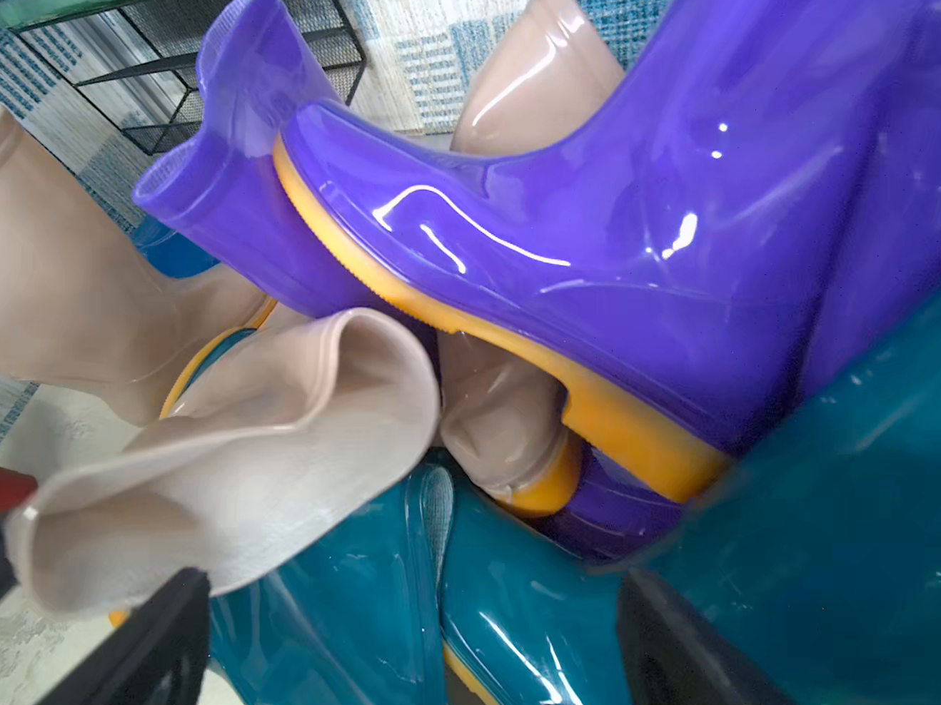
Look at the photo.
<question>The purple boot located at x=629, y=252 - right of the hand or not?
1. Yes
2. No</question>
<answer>1</answer>
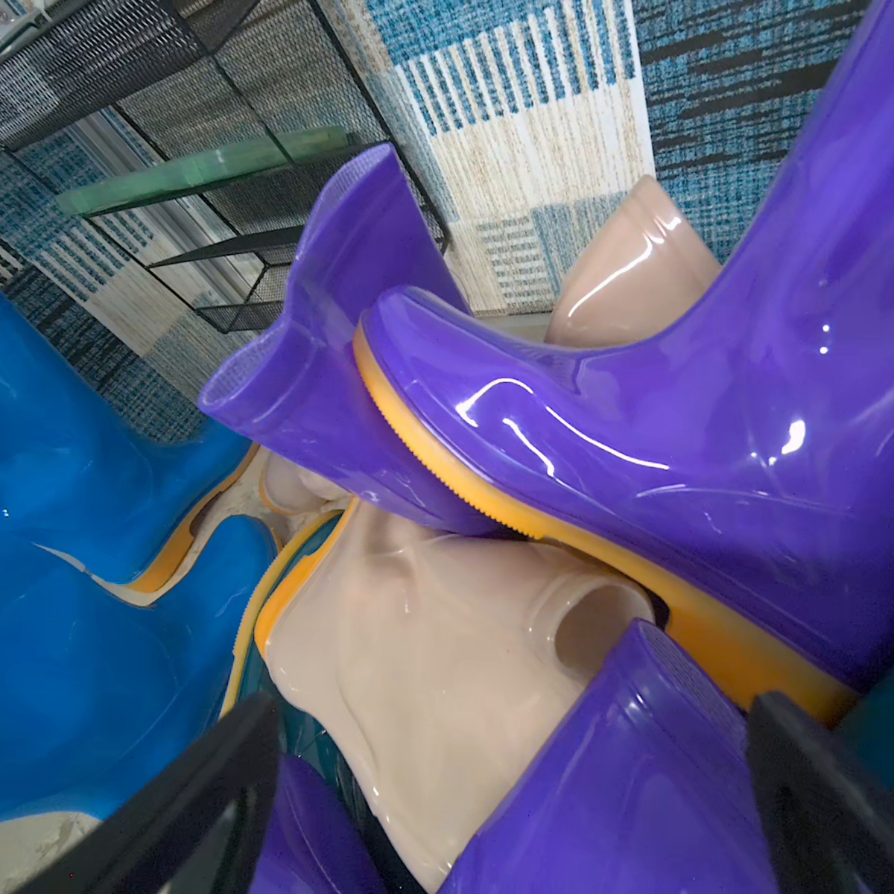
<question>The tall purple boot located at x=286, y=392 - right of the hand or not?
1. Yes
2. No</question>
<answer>2</answer>
